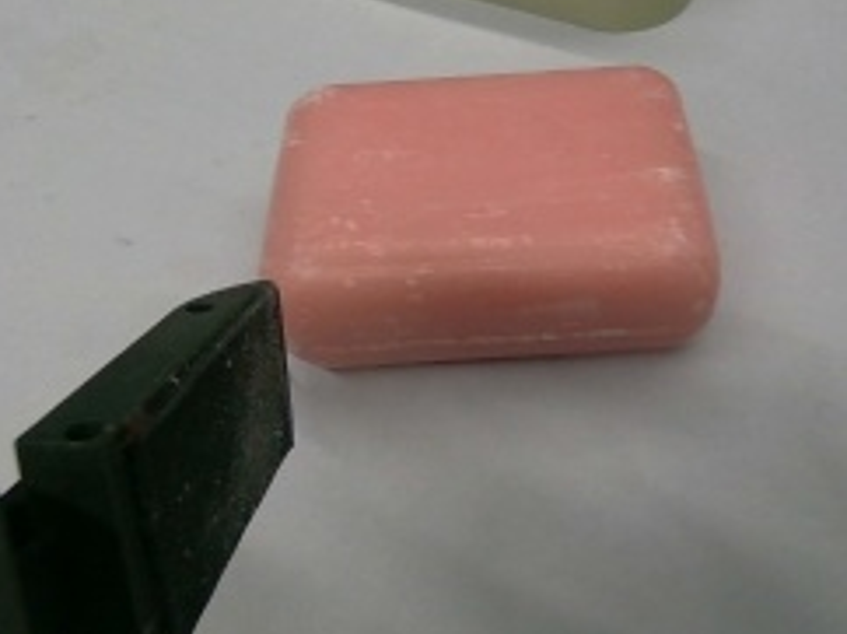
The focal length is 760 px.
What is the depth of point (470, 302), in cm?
12.3
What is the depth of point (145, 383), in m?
0.070
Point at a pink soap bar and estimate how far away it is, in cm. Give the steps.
Position in the image: (491, 222)
Opposite edges: (268, 230), (705, 204)
Apparent size = sqrt((705 - 268)^2 + (230 - 204)^2) = 438 px
Real size ≈ 7.4 cm
Distance = focal length * real size / apparent size = 760 * 7.4 / 438 = 12.8 cm
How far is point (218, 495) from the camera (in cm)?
7.8
